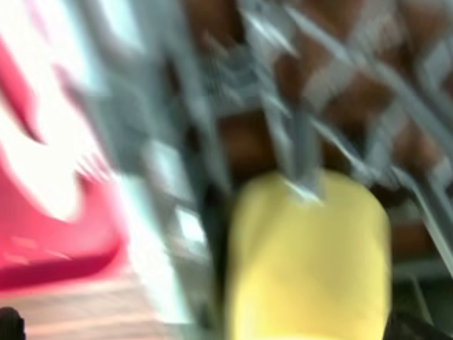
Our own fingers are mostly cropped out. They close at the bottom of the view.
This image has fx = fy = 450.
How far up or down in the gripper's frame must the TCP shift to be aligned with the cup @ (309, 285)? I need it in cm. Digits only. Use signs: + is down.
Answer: 4.4
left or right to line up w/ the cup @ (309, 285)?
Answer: right
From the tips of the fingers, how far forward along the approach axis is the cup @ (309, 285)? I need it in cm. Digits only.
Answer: 6.8
